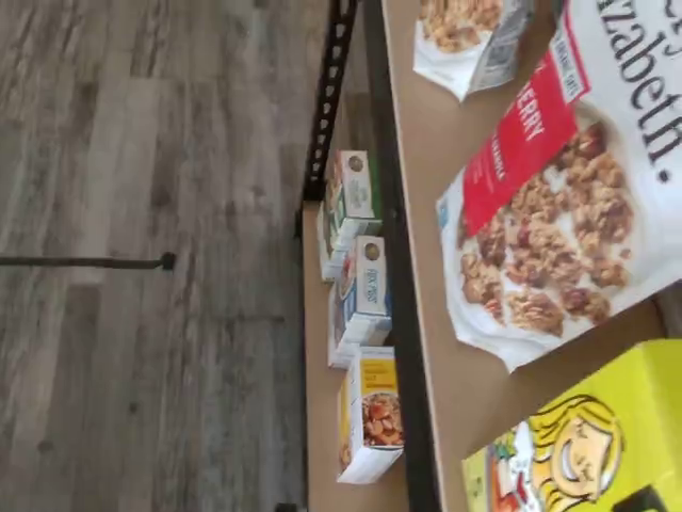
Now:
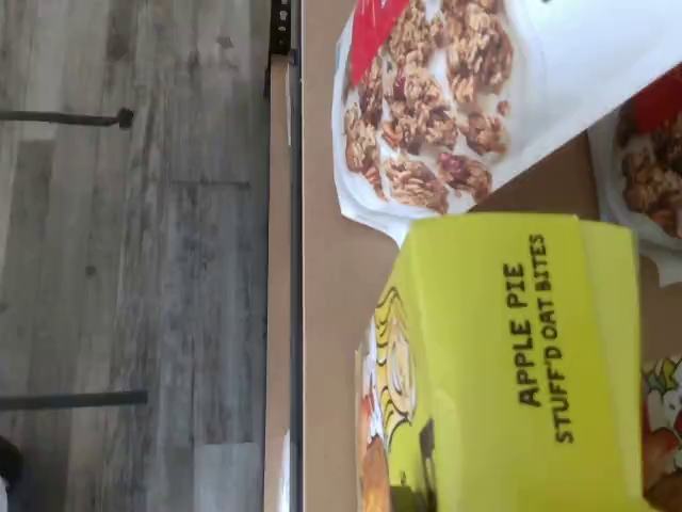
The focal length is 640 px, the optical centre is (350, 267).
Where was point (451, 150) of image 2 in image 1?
[574, 285]
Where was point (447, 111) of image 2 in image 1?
[573, 255]
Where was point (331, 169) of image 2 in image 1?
[445, 302]
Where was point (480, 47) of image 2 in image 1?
[603, 210]
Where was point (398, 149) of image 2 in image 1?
[522, 285]
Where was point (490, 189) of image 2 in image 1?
[609, 313]
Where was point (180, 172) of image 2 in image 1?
[219, 309]
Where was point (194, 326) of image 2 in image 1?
[234, 460]
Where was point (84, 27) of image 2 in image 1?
[131, 181]
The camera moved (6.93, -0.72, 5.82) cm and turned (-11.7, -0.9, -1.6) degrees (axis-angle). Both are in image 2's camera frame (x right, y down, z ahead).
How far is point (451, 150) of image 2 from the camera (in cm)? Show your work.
Same point in image 1: (574, 285)
Lens distortion: small
With the camera's turn undone = (574, 285) rotated by (11.7, 0.9, 1.6) degrees = (590, 159)
Disparity in x = 590 - 451 = 139 px
Pixels from centre = 590 - 350 = 240 px
Depth = (focal length * move right - pixels from centre * move ahead) / disparity = (640 * 6.93 - 240 * 5.82) / 139 = (4435.2 - 1396.8) / 139 = 3038.4 / 139 = 21.9 cm
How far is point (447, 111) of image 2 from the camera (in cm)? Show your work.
Same point in image 1: (573, 255)
Lens distortion: small
With the camera's turn undone = (573, 255) rotated by (11.7, 0.9, 1.6) degrees = (592, 128)
Disparity in x = 592 - 447 = 145 px
Pixels from centre = 592 - 350 = 242 px
Depth = (focal length * move right - pixels from centre * move ahead) / disparity = (640 * 6.93 - 242 * 5.82) / 145 = (4435.2 - 1408.44) / 145 = 3026.76 / 145 = 20.9 cm
